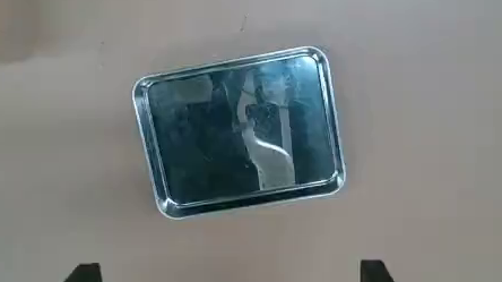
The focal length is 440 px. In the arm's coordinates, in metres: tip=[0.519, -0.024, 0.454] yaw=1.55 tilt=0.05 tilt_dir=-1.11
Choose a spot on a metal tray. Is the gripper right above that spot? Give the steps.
Metal tray: at (240, 131)
Going straight down, the gripper lands at: (270, 104)
Gap right in the image ~ -0.041 m
Gap up in the image ~ -0.038 m
Image right, in the arm's axes = (cos(yaw), sin(yaw)) = (cos(1.55), sin(1.55)) = (0.021, 1.000)
Image up, in the arm's axes = (-sin(yaw), cos(yaw)) = (-1.000, 0.021)
Move = gap right * image right + gap up * image up = -0.041 * (0.021, 1.000) + (-0.038) * (-1.000, 0.021) = (0.037, -0.042) m
New position = tip + move = (0.519, -0.024) + (0.037, -0.042) = (0.556, -0.066) m
Length of the move = sqrt(0.037**2 + (-0.042)**2) = 0.056 m
Lined up (within 0.02 m)? 0.056 >= 0.02, so no
